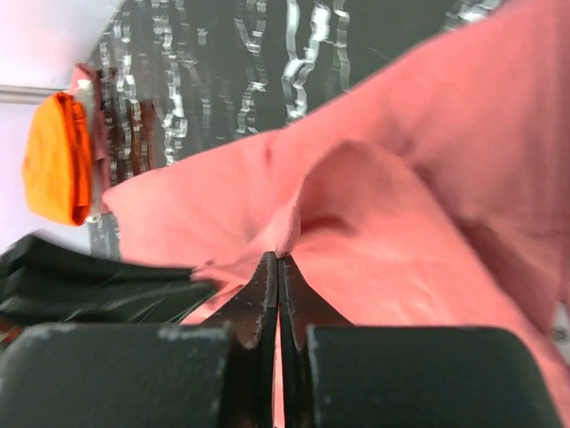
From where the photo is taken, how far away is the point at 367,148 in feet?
0.62

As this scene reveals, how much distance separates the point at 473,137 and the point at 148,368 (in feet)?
0.52

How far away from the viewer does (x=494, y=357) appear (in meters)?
0.03

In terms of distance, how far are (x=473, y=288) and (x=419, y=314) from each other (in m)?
0.04

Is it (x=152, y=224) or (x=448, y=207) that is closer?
(x=448, y=207)

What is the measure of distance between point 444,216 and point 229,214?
20.5 centimetres

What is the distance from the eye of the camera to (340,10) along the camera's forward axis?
22.0 cm

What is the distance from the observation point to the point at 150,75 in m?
0.46

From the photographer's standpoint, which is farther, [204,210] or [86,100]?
[86,100]

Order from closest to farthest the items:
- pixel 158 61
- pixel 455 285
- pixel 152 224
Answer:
pixel 455 285 → pixel 158 61 → pixel 152 224

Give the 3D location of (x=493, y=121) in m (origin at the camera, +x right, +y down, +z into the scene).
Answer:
(0.084, -0.037, 0.149)

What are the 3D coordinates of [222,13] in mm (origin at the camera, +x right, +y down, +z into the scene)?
(-54, -173, 317)

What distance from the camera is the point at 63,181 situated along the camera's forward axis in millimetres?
585

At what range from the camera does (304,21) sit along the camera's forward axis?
243 mm

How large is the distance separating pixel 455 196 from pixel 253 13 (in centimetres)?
21.4

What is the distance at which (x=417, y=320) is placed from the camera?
18.8 cm

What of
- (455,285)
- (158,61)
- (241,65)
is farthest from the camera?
(158,61)

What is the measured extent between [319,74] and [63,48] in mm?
596

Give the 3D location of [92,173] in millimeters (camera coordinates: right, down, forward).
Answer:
(-320, -68, 609)

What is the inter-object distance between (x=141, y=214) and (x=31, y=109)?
0.53m

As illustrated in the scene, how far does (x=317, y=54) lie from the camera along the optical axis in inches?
9.32

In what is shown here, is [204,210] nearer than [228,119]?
No

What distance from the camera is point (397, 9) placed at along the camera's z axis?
191 millimetres
